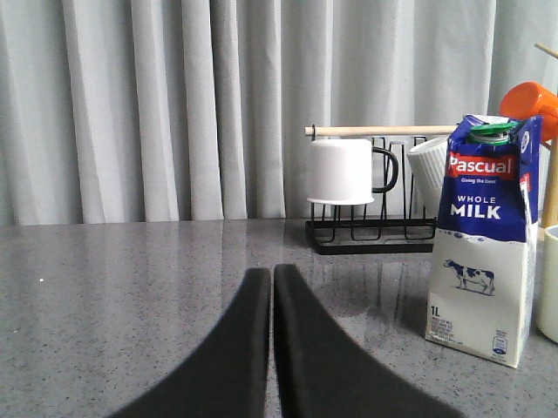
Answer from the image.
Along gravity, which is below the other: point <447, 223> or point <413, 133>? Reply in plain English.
Point <447, 223> is lower.

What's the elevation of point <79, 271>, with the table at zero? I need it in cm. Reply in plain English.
Its height is 0.0 cm.

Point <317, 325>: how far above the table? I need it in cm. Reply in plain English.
Its height is 16.7 cm.

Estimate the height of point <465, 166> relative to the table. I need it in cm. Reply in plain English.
It's 15.9 cm up.

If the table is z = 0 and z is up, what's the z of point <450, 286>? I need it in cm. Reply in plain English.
Its height is 5.7 cm.

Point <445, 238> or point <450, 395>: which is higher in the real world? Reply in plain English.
Point <445, 238> is higher.

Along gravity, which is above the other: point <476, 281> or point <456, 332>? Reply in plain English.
It's point <476, 281>.

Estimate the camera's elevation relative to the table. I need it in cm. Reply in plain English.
It's 21.0 cm up.

